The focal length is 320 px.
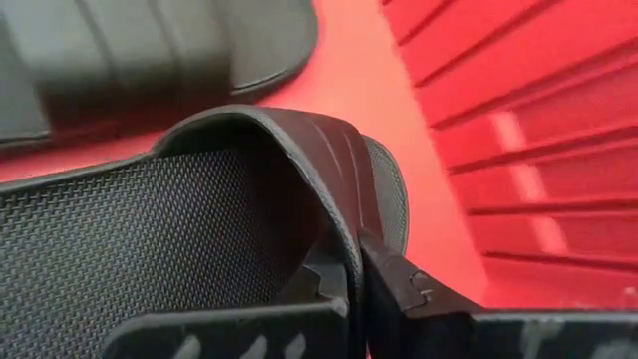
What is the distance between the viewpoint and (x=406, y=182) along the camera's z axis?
223 millimetres

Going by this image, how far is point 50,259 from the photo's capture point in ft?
0.40

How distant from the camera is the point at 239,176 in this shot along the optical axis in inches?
5.97

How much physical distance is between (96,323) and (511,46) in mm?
229

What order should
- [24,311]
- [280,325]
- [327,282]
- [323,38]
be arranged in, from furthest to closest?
[323,38], [24,311], [327,282], [280,325]

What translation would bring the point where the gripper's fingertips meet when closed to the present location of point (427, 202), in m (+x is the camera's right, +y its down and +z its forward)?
(0.064, -0.005, 0.117)

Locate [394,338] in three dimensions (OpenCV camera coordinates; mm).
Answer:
(15, 32, 65)

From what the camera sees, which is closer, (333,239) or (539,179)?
(333,239)

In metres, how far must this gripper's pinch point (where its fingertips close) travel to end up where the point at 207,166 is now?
0.08

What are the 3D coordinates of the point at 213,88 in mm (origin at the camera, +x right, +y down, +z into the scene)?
(-53, -46, 157)

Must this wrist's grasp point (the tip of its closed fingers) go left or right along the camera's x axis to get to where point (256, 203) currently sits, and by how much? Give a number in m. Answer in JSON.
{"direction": "left", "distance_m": 0.041}

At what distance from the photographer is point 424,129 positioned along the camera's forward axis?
23.4 centimetres

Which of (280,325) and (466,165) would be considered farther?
(466,165)

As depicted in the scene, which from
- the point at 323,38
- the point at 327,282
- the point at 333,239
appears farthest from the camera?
the point at 323,38

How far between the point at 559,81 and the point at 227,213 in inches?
6.61

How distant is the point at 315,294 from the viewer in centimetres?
6.2

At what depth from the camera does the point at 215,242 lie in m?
0.15

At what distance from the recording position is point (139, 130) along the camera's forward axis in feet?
0.53

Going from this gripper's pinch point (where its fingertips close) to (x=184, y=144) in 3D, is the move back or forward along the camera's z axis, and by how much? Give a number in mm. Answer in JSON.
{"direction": "forward", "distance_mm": 29}

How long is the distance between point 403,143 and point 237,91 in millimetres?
117

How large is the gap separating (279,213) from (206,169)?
4.0cm

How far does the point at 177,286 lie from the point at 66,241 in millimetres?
46

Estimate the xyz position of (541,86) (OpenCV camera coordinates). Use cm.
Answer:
(10.9, -4.8, 15.8)

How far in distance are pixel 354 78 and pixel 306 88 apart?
3.7 cm

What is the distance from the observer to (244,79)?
17.8cm

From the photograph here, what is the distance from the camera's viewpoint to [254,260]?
0.15 meters
